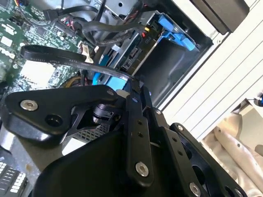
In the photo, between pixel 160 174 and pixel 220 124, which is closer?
pixel 160 174

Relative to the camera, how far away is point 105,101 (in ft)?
0.34

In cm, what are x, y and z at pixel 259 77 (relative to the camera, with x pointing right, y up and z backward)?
(32.0, 5.1, -40.1)

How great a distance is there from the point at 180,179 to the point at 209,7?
0.15m

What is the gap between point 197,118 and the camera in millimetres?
431

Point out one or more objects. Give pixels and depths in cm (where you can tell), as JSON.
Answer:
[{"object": "flat black wire", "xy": [74, 61]}, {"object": "disk", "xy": [131, 55], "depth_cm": 17.9}]

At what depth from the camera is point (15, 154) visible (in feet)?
0.21

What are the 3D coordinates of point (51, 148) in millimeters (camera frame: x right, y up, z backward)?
(-33, -21, -67)

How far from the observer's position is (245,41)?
349 millimetres

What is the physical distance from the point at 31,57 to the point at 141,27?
0.10 m

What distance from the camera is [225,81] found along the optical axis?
390 millimetres

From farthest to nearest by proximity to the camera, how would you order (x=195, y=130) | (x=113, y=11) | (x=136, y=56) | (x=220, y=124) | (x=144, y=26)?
1. (x=220, y=124)
2. (x=195, y=130)
3. (x=113, y=11)
4. (x=136, y=56)
5. (x=144, y=26)

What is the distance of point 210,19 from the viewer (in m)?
0.15

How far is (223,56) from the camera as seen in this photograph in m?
0.36

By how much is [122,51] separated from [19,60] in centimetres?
20.4

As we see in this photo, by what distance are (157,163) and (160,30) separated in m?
0.14

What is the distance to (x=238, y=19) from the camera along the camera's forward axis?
0.16m

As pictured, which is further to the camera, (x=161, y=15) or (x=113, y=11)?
(x=113, y=11)
